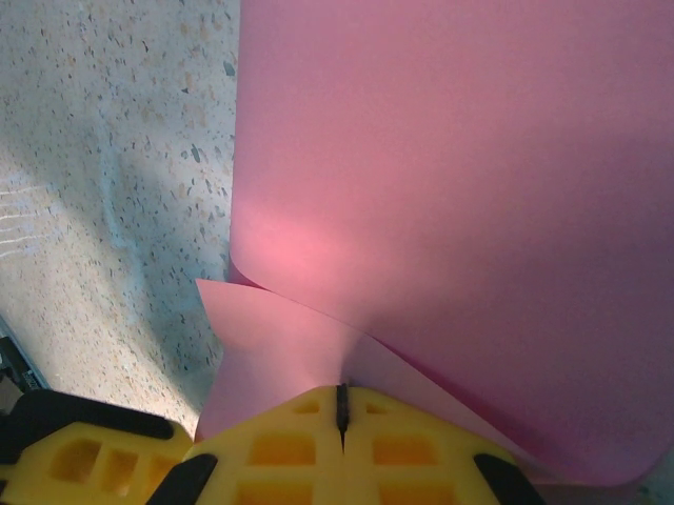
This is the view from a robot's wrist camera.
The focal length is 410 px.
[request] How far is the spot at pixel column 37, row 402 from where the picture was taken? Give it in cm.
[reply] about 10.7 centimeters
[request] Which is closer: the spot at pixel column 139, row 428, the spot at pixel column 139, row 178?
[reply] the spot at pixel column 139, row 428
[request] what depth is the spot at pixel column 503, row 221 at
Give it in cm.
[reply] about 6.1 centimeters
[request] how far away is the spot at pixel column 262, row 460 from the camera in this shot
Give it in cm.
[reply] about 6.9 centimeters
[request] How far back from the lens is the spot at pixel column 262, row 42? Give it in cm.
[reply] about 8.4 centimeters
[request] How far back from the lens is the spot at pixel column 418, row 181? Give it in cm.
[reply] about 6.8 centimeters
